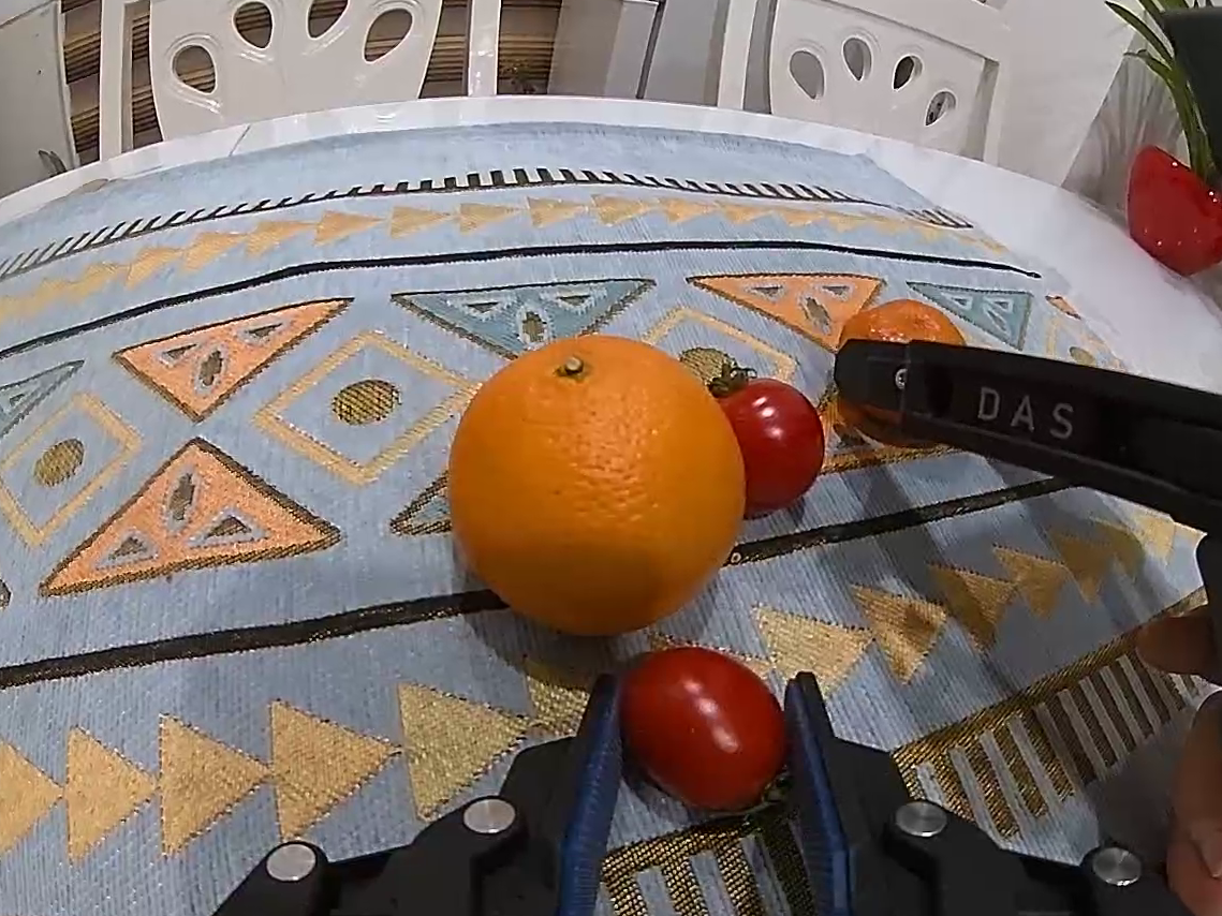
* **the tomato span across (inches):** 1.3
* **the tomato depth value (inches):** 4.3
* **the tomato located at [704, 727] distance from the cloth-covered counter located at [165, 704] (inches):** 4.4
